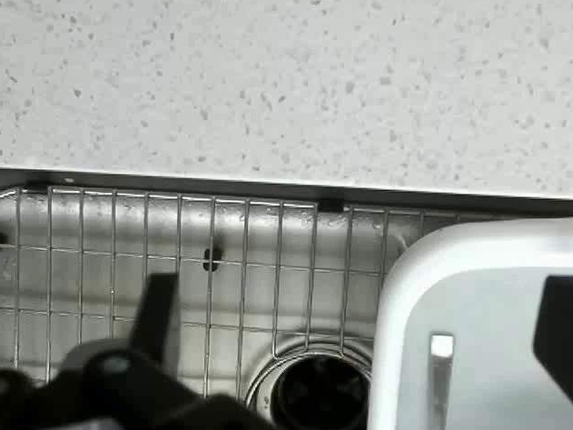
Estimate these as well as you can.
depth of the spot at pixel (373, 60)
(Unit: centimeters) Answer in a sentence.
Looking through the camera, the spot at pixel (373, 60) is about 30.1 cm away.
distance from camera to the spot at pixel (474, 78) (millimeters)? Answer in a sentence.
The z-distance from the camera to the spot at pixel (474, 78) is 300 mm.
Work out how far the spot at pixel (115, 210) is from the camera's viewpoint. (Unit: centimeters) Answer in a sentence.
Seen from the camera, the spot at pixel (115, 210) lies at a depth of 53.2 cm.
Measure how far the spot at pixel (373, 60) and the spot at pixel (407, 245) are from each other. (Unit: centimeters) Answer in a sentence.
The direct distance between the spot at pixel (373, 60) and the spot at pixel (407, 245) works out to 25.6 cm.
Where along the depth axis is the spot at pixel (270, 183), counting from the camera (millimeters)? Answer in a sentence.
The distance between the lens and the spot at pixel (270, 183) is 310 mm.
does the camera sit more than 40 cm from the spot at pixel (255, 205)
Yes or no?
Yes.
